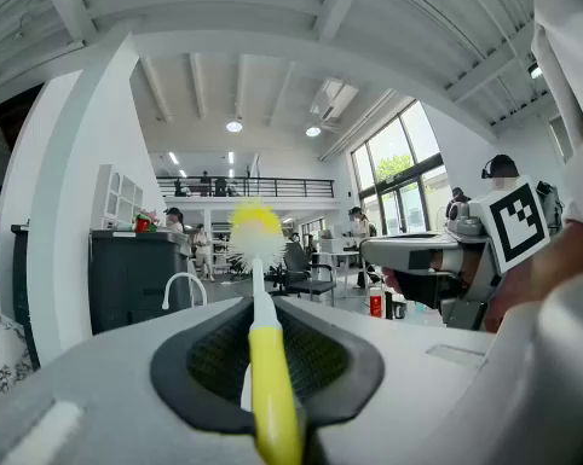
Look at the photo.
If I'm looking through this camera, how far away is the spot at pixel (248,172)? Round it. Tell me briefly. Approximately 6.3 m.
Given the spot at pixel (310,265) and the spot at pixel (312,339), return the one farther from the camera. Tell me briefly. The spot at pixel (310,265), by depth.
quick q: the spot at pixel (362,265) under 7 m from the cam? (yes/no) yes
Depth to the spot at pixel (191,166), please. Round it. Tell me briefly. Roughly 5.6 m from the viewpoint.
